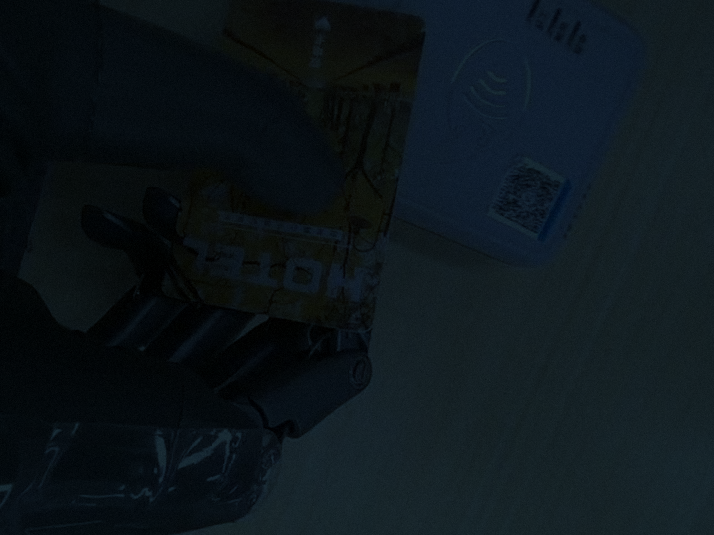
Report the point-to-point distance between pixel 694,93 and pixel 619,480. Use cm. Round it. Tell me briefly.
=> Measured point to point, pixel 694,93 and pixel 619,480 are 20 cm apart.
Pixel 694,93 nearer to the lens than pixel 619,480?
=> yes
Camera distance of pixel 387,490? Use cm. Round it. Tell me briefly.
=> From the lens, pixel 387,490 is about 22 cm away.
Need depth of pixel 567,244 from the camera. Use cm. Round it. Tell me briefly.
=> Pixel 567,244 lies at roughly 23 cm from the camera.
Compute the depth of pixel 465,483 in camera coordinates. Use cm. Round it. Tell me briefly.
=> Pixel 465,483 appears at a camera distance of 24 cm.
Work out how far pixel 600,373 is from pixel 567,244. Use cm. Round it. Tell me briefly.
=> The distance from pixel 600,373 to pixel 567,244 is 7 cm.
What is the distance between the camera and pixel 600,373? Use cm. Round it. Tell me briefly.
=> In camera coordinates, pixel 600,373 has a depth of 25 cm.
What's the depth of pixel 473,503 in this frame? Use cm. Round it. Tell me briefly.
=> The distance from the camera to pixel 473,503 is 24 cm.
